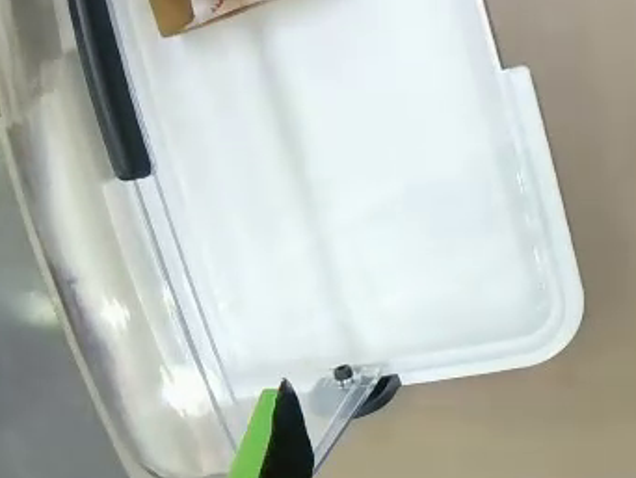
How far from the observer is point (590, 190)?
1.250 feet

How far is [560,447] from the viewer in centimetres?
44.0

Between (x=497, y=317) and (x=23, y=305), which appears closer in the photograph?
(x=497, y=317)

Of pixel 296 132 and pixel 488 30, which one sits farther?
pixel 296 132

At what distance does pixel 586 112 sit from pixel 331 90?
0.156m

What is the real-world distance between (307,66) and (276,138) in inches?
2.05

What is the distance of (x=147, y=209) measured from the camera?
488mm

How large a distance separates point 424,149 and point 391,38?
0.071 metres

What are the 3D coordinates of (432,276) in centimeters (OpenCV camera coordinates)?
(7.2, 2.4, 42.2)

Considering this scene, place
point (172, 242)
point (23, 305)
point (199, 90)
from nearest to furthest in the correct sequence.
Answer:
1. point (199, 90)
2. point (172, 242)
3. point (23, 305)

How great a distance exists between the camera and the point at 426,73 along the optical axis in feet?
1.271

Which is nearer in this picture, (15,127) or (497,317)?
(15,127)

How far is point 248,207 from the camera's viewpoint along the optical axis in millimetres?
455

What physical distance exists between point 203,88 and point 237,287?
0.459 ft

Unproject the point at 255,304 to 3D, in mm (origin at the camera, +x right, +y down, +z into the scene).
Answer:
(-45, 46, 474)

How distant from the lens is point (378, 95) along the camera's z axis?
15.84 inches

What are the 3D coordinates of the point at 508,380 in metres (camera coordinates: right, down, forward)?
(0.127, 0.097, 0.437)

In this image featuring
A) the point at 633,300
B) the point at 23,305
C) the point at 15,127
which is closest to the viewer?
the point at 15,127

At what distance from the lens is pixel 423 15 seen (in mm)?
378

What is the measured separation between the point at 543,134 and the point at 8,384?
6.512 ft

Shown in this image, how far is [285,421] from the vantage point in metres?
0.148

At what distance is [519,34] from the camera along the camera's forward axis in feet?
1.207

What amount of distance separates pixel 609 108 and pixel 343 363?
0.242 meters
